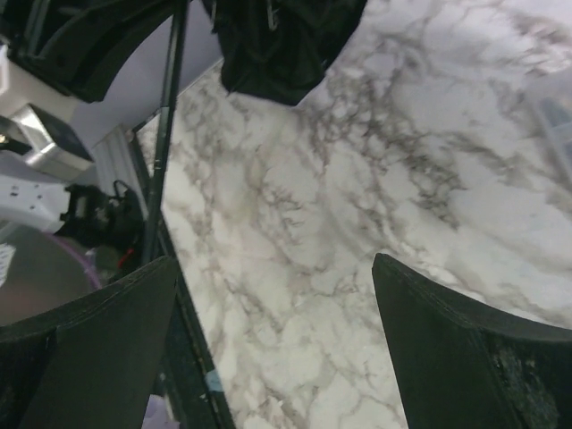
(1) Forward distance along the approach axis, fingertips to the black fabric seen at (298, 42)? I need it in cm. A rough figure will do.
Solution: About 24 centimeters along the axis.
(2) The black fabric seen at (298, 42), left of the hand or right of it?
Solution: I'd say right.
